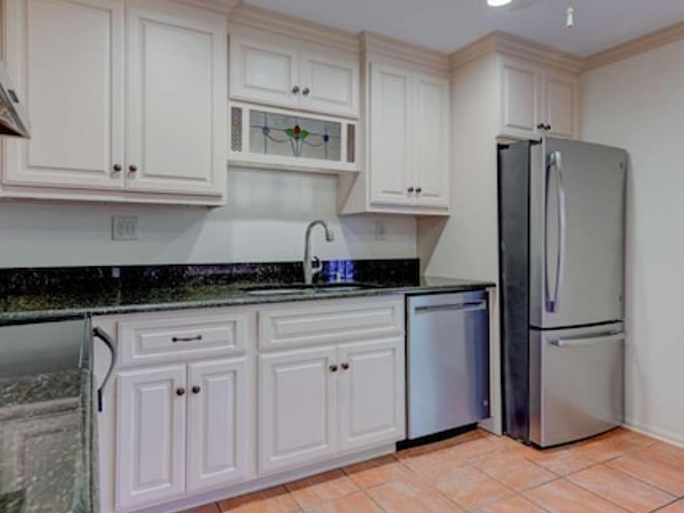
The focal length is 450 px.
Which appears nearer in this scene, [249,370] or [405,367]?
[249,370]

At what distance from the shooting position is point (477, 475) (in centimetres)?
227

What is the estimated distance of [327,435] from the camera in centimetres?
217

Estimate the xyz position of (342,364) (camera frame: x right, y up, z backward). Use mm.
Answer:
(-13, -513, -2199)

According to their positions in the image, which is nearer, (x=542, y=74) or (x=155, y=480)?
(x=155, y=480)

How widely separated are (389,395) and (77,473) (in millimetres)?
2055

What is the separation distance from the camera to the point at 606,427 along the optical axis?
2827 millimetres

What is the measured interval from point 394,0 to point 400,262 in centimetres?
160

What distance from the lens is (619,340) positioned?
9.32ft

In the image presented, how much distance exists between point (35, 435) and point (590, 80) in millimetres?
3475

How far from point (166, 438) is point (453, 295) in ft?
5.40

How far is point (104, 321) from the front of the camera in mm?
1580

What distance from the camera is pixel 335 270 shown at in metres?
2.83

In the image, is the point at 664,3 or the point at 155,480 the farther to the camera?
the point at 664,3

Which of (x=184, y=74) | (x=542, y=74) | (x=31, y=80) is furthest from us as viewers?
(x=542, y=74)

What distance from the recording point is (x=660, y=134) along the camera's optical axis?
8.95 ft

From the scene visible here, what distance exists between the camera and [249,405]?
1945mm

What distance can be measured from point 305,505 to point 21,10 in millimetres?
2355

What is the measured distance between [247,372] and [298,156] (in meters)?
1.21

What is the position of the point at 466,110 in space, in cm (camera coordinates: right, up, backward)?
(76, 92, -287)

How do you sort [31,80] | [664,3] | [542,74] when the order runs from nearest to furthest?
1. [31,80]
2. [664,3]
3. [542,74]

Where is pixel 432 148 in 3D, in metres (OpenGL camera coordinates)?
(0.56, 0.69, -2.90)

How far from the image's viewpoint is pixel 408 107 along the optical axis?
109 inches
